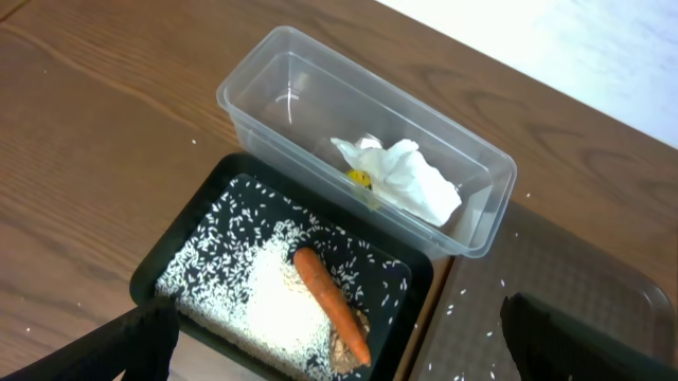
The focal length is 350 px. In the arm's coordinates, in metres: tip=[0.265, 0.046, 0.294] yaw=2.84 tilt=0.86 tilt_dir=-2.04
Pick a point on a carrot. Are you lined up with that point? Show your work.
Carrot: pixel (331, 302)
Going straight down, the gripper lands at: (284, 325)
Gap right in the image: about 0.043 m
Gap up in the image: about 0.022 m
Image right, in the arm's axes = (cos(yaw), sin(yaw)) = (cos(2.84), sin(2.84)) = (-0.955, 0.297)
Image up, in the arm's axes = (-sin(yaw), cos(yaw)) = (-0.297, -0.955)
Move = gap right * image right + gap up * image up = 0.043 * (-0.955, 0.297) + 0.022 * (-0.297, -0.955) = (-0.048, -0.008) m
Goal = tip + move = (0.265, 0.046) + (-0.048, -0.008) = (0.217, 0.038) m
Length of the move = sqrt((-0.048)^2 + (-0.008)^2) = 0.049 m
Lined up (within 0.02 m)? 0.049 >= 0.02, so no
